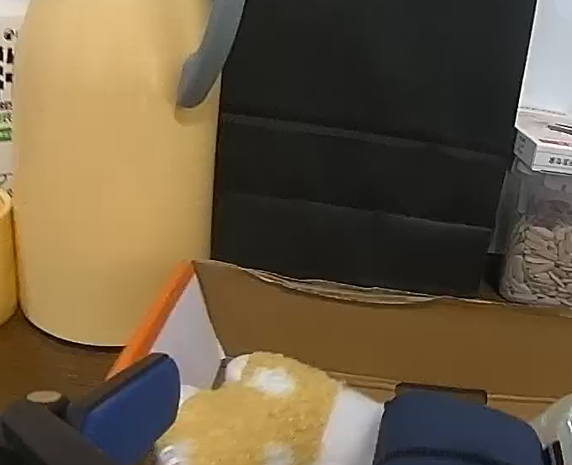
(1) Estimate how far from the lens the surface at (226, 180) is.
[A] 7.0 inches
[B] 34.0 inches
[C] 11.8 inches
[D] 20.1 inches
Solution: [D]
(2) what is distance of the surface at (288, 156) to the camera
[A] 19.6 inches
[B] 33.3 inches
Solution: [A]
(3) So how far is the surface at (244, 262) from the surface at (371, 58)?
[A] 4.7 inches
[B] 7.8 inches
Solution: [B]
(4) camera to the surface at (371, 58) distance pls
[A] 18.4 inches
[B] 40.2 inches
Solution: [A]
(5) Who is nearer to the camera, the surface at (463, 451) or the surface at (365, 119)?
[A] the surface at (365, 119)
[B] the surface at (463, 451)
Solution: [B]
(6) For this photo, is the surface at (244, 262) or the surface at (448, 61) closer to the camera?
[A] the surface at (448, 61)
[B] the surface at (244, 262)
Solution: [A]
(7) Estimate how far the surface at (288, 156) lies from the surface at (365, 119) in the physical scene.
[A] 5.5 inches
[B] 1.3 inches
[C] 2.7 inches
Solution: [C]
